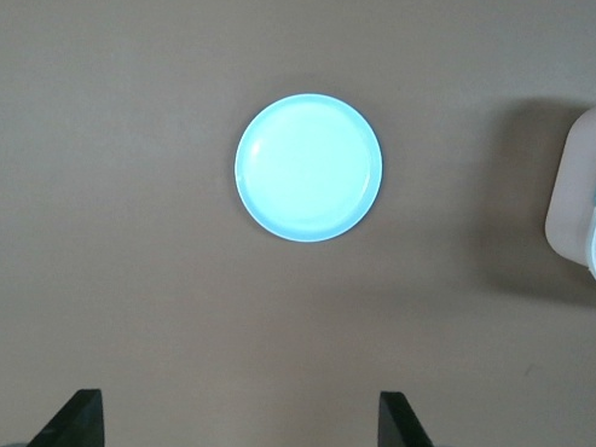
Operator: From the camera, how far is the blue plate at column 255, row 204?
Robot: That's 60.8 centimeters.
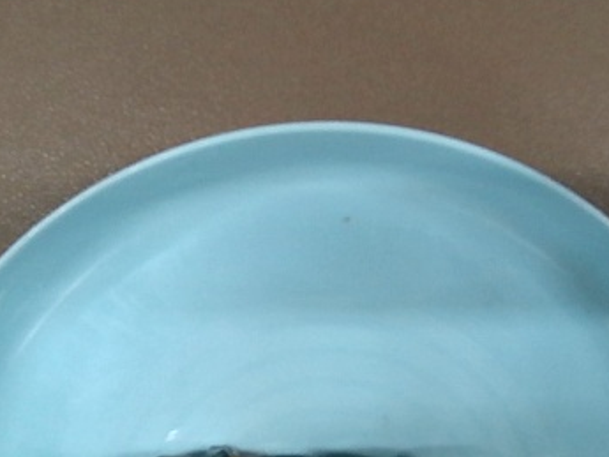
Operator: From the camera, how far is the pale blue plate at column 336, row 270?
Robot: That's 14.9 centimeters.
